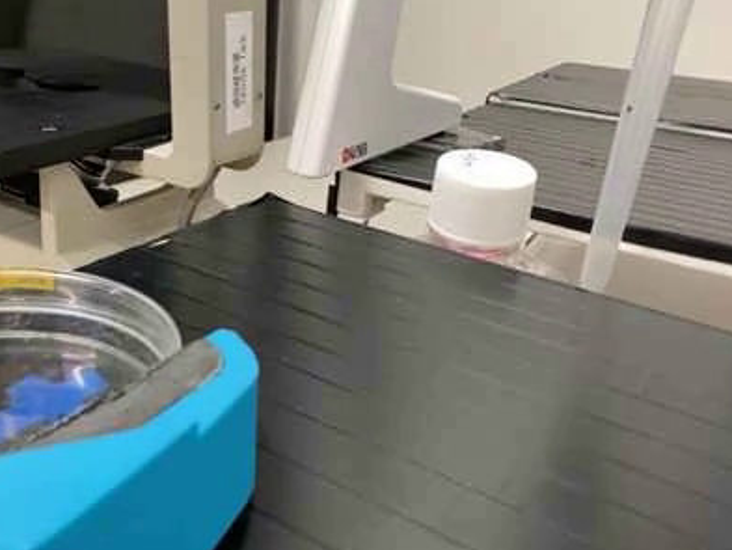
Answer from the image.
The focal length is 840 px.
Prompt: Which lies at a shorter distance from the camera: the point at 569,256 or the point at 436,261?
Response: The point at 436,261 is closer to the camera.

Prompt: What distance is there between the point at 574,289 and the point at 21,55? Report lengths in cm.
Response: It's about 39.5 cm.

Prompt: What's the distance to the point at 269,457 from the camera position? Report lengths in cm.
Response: 19.0 cm from the camera.

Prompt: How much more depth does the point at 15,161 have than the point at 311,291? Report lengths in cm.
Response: 6.8 cm.

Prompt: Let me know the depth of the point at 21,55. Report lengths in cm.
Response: 51.9 cm or so.

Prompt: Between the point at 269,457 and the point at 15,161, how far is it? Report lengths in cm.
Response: 21.5 cm

